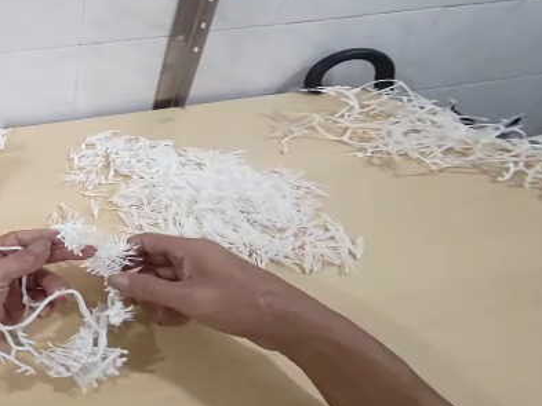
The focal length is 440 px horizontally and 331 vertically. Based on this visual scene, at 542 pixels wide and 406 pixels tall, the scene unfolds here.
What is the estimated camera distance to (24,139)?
1.778 feet

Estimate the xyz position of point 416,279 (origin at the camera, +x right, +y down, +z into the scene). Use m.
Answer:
(0.107, 0.085, 0.558)

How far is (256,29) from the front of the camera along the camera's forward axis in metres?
0.722

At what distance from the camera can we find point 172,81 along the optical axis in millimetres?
697

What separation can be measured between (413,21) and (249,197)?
1.846ft

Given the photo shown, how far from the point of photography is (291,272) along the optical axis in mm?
513

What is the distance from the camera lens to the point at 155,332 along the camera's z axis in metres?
0.398

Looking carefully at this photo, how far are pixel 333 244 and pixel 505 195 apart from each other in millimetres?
254

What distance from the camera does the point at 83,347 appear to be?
31.2cm

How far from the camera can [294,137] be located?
0.721 m

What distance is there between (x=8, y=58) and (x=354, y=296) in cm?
49.2

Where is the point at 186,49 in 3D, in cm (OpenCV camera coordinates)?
(-8.5, -28.3, 65.7)

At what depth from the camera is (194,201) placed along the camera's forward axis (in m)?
0.513

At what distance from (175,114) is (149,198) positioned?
26.4 cm

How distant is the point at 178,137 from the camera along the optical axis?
0.667 m

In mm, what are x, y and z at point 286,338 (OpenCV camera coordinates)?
(5, 110, 348)

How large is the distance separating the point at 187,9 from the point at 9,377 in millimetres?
602
